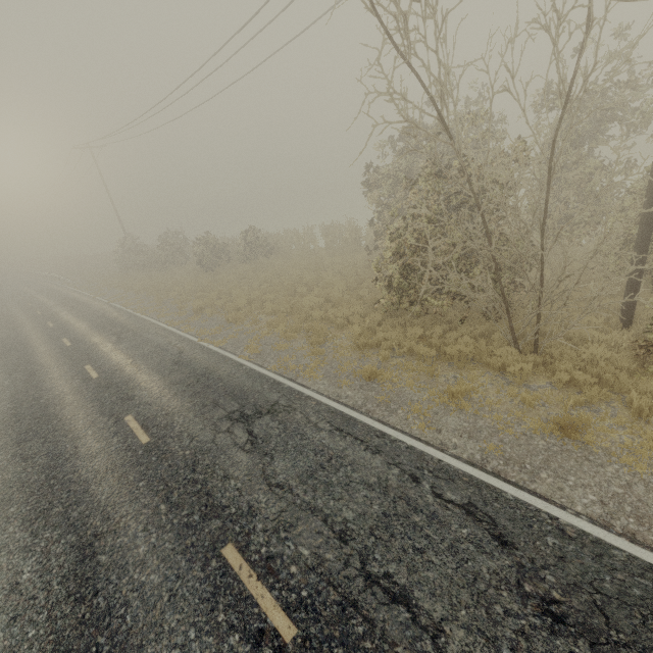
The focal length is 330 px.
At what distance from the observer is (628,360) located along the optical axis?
730 cm

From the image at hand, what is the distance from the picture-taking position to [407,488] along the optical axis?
568cm

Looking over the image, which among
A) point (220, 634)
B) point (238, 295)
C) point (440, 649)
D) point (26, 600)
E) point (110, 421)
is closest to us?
point (440, 649)

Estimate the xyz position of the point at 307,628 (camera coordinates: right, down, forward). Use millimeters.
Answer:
(-241, 3842, 4160)

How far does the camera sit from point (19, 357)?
16219mm

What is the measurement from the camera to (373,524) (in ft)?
17.0

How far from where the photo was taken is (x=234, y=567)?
5.01 meters

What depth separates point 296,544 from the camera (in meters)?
5.14

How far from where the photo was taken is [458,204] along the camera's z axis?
367 inches

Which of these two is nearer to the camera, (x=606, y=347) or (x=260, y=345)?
(x=606, y=347)

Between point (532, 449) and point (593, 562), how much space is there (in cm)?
206

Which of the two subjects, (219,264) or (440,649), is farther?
(219,264)

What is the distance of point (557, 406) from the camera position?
6.89m

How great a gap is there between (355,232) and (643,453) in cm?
1894

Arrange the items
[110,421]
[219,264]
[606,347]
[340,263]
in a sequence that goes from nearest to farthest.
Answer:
[606,347]
[110,421]
[340,263]
[219,264]

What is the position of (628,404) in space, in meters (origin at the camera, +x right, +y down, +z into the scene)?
(6.05, 1.57, 6.55)

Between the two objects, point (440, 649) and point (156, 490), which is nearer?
point (440, 649)

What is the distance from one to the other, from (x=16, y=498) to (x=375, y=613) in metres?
8.36

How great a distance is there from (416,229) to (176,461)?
352 inches

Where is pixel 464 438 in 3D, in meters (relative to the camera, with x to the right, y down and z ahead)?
(2.82, 2.28, 6.65)

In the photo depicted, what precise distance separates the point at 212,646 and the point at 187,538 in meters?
1.76

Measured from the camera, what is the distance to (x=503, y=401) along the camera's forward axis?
7.33 meters
